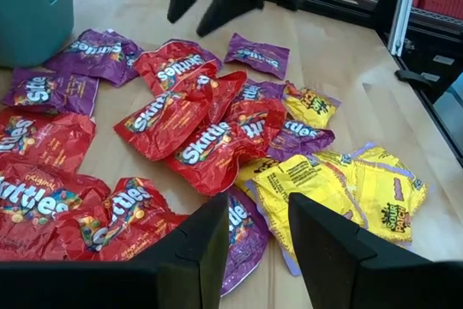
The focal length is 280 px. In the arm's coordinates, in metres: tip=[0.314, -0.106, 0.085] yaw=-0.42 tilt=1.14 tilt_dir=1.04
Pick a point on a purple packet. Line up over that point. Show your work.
Purple packet: pixel (265, 56)
Spot straight below the gripper: (221, 288)
Gap right in the image ≈ 0.045 m
Gap up in the image ≈ 0.299 m
Image right, in the arm's axes = (cos(yaw), sin(yaw)) = (cos(-0.42), sin(-0.42)) = (0.913, -0.408)
Image up, in the arm's axes = (-sin(yaw), cos(yaw)) = (0.408, 0.913)
Move = gap right · image right + gap up · image up = 0.045 · (0.913, -0.408) + 0.299 · (0.408, 0.913) = (0.163, 0.255) m
New position = tip + move = (0.314, -0.106) + (0.163, 0.255) = (0.477, 0.149) m
Length of the move = √(0.163² + 0.255²) = 0.303 m
Lined up to begin with (within 0.02 m)? 0.303 ≥ 0.02, so no
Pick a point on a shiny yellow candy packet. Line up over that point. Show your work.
Shiny yellow candy packet: pixel (310, 106)
Spot straight below the gripper: (221, 288)
Gap right in the image ≈ 0.087 m
Gap up in the image ≈ 0.189 m
Image right, in the arm's axes = (cos(yaw), sin(yaw)) = (cos(-0.42), sin(-0.42)) = (0.913, -0.408)
Image up, in the arm's axes = (-sin(yaw), cos(yaw)) = (0.408, 0.913)
Move = gap right · image right + gap up · image up = 0.087 · (0.913, -0.408) + 0.189 · (0.408, 0.913) = (0.157, 0.137) m
New position = tip + move = (0.314, -0.106) + (0.157, 0.137) = (0.471, 0.031) m
Length of the move = √(0.157² + 0.137²) = 0.208 m
Lined up to begin with (within 0.02 m)? 0.208 ≥ 0.02, so no
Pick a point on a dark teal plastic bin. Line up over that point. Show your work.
Dark teal plastic bin: pixel (25, 27)
Spot straight below the gripper: (221, 288)
Gap right in the image ≈ -0.193 m
Gap up in the image ≈ 0.189 m
Image right, in the arm's axes = (cos(yaw), sin(yaw)) = (cos(-0.42), sin(-0.42)) = (0.913, -0.408)
Image up, in the arm's axes = (-sin(yaw), cos(yaw)) = (0.408, 0.913)
Move = gap right · image right + gap up · image up = -0.193 · (0.913, -0.408) + 0.189 · (0.408, 0.913) = (-0.099, 0.251) m
New position = tip + move = (0.314, -0.106) + (-0.099, 0.251) = (0.215, 0.145) m
Length of the move = √((-0.099)² + 0.251²) = 0.270 m
Lined up to begin with (within 0.02 m)? 0.270 ≥ 0.02, so no
